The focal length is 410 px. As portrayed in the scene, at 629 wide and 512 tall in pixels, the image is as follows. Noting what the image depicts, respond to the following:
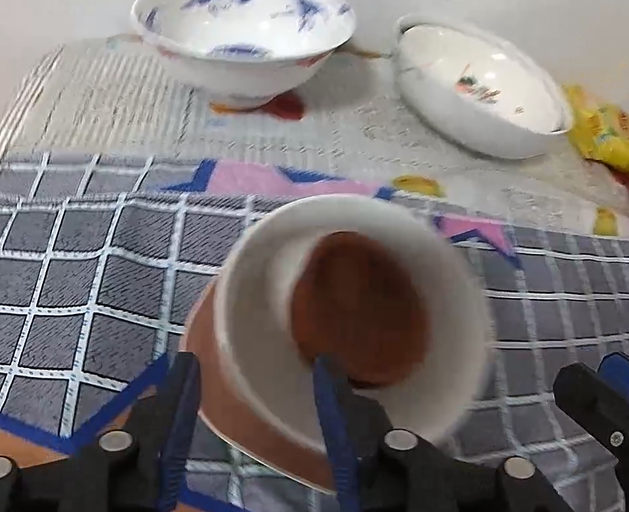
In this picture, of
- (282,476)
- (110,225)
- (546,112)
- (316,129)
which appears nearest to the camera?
(282,476)

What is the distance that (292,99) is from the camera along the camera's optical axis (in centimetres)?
34.8

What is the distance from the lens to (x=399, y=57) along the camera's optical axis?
0.321 metres

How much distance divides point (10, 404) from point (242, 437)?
12.3cm

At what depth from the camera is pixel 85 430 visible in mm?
158

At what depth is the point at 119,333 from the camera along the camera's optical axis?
0.632 ft

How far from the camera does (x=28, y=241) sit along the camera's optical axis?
0.215 m

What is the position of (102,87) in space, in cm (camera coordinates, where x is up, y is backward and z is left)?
(15.7, -31.1, 19.0)

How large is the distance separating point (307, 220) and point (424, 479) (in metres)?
0.137

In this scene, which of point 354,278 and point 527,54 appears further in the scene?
point 527,54

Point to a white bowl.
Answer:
(257, 305)

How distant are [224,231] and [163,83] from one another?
184 mm

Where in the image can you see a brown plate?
(238, 410)

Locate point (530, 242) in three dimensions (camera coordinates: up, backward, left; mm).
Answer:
(12, -311, -186)

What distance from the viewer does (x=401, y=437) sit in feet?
0.260

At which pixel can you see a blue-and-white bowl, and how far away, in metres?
(244, 28), 0.350 metres

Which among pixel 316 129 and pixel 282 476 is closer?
pixel 282 476

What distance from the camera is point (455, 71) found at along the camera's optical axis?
407mm

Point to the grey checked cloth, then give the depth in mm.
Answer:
[34,278], 202 mm

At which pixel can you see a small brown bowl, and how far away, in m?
(363,311), 0.184 m

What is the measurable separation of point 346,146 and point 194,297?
179mm

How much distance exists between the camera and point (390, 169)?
1.051 feet
